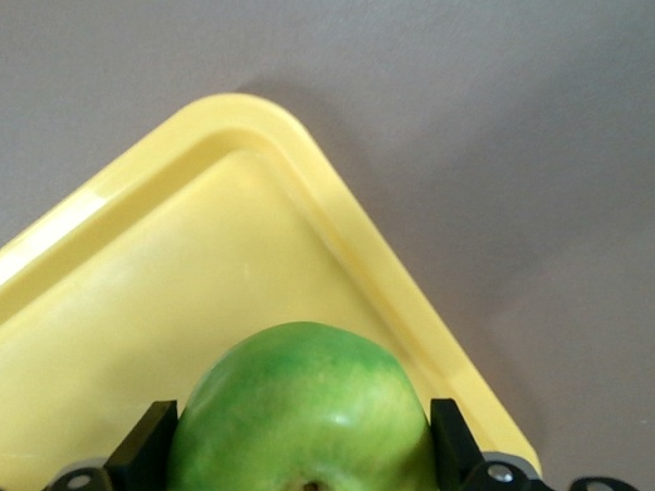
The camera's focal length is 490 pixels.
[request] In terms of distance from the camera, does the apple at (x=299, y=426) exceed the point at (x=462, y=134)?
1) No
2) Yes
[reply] 1)
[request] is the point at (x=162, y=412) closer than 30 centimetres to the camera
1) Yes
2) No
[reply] 1)
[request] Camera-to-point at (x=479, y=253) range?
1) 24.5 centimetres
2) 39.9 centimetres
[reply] 1)
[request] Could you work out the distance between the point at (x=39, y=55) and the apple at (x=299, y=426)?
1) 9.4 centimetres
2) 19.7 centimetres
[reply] 2)
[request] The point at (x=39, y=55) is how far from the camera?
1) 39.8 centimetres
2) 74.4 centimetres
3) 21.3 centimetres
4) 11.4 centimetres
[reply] 3)
